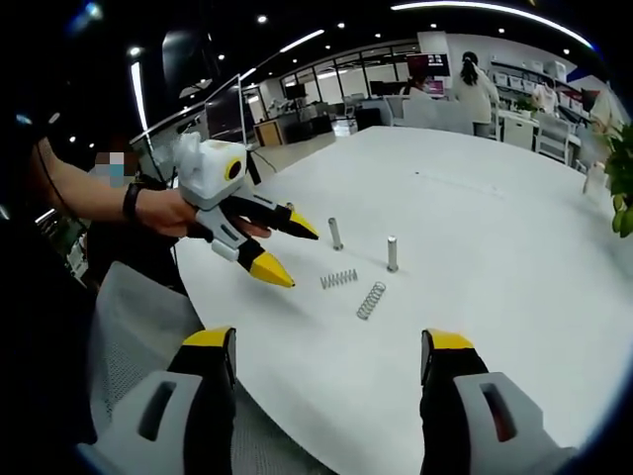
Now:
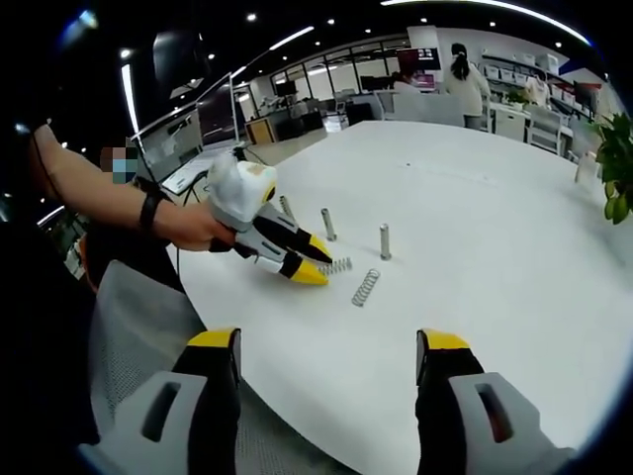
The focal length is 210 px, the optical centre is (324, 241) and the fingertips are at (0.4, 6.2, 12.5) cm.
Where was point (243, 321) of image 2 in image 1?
[244, 327]
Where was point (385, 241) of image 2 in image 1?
[392, 254]
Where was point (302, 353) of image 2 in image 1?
[302, 363]
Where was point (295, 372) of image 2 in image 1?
[293, 381]
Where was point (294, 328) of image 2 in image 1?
[295, 338]
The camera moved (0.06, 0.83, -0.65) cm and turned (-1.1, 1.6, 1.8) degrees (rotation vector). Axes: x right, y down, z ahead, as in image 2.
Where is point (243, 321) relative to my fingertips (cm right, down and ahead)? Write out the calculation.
In image 1: (244, 327)
Lens distortion: too large to triangulate
Depth ≈ 27.2 cm
Right of the camera ≈ -11.7 cm
Down from the camera ≈ 11.5 cm
From the fingertips = (right, down, depth) - fingertips = (-11.7, 11.5, 27.2) - (0.4, 6.2, 12.5) = (-12.1, 5.3, 14.7) cm
Between the fingers? no
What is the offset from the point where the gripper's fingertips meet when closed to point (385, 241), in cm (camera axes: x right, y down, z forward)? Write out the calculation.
In image 1: (392, 254)
Lens distortion: small
Corrected for the turn = (392, 254) rotated by (1.1, -1.6, -1.8) degrees = (386, 248)
Shift in y = 248 - 241 = 7 px, too small to triangulate
Depth ≈ 27.7 cm
Right of the camera ≈ 8.2 cm
Down from the camera ≈ 0.0 cm
From the fingertips = (right, down, depth) - fingertips = (8.2, 0.0, 27.7) - (0.4, 6.2, 12.5) = (7.8, -6.2, 15.2) cm
Between the fingers? no
